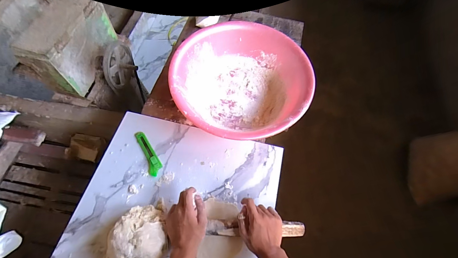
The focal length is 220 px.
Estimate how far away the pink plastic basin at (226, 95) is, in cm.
69.0
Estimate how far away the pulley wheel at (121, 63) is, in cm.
95.9
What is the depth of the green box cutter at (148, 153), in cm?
63.2
